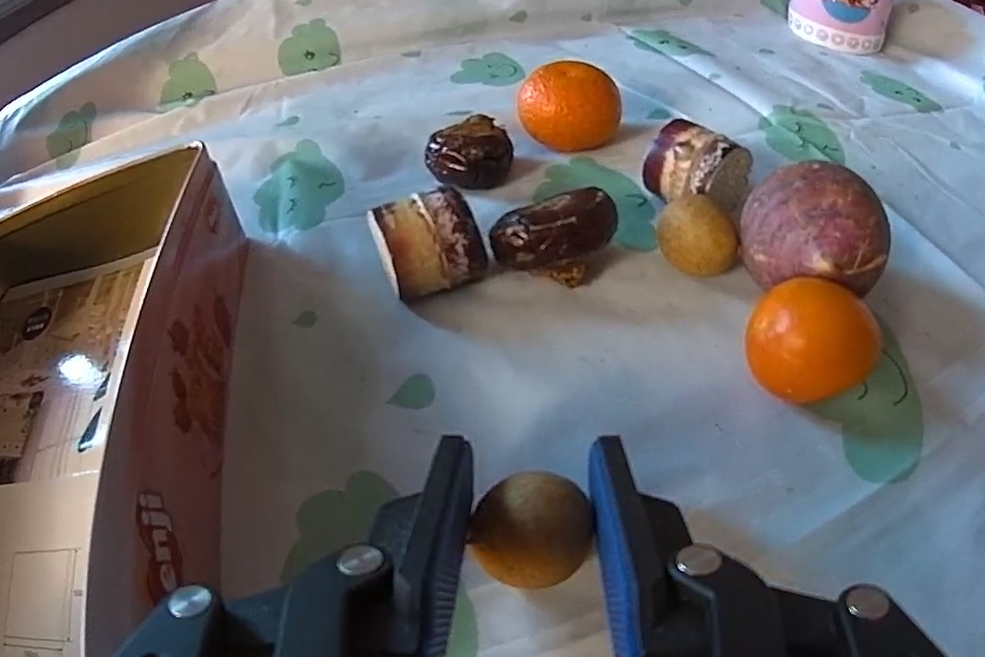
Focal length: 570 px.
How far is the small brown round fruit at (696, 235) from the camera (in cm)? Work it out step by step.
Physical size ≈ 2.6 cm
Opposite edges: (687, 196), (706, 275)
Size in the image = √((706 − 687)² + (275 − 196)²) = 81 px
Distance = focal length × physical size ÷ size in the image = 570 × 2.6 ÷ 81 = 18.3 cm
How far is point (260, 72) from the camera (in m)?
0.33
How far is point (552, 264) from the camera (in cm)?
17.0
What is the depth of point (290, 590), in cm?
6.9
